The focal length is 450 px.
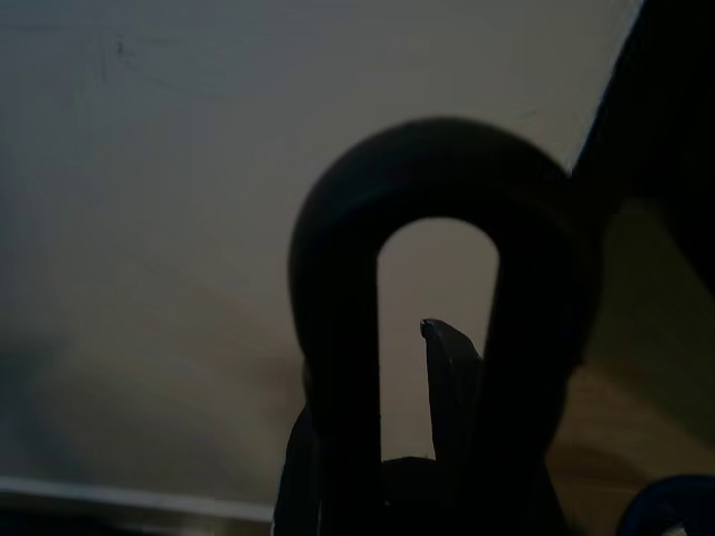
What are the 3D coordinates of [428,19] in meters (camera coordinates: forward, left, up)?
(0.222, -0.035, 0.120)

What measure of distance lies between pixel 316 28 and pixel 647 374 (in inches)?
35.80

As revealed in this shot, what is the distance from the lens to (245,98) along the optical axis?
0.825 feet

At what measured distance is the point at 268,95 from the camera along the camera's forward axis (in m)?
0.250

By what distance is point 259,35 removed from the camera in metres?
0.228

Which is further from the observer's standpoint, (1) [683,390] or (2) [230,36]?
(1) [683,390]

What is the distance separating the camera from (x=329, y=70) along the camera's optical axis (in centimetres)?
24.0

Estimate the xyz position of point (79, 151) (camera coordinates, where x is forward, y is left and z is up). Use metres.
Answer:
(0.280, 0.173, 0.069)

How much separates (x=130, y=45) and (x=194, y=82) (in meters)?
0.036

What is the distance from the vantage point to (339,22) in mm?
224

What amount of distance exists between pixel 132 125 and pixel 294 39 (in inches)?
4.39

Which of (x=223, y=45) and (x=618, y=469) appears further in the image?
(x=618, y=469)

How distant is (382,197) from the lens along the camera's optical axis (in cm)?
6.8

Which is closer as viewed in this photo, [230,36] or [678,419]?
[230,36]

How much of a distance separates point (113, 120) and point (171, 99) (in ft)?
0.134

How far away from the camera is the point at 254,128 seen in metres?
0.263

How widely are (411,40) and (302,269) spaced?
0.201 m

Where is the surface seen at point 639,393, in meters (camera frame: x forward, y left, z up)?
(0.869, -0.543, -0.252)

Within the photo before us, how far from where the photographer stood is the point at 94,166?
0.286 m

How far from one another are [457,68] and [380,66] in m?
0.040

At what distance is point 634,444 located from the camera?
882 millimetres
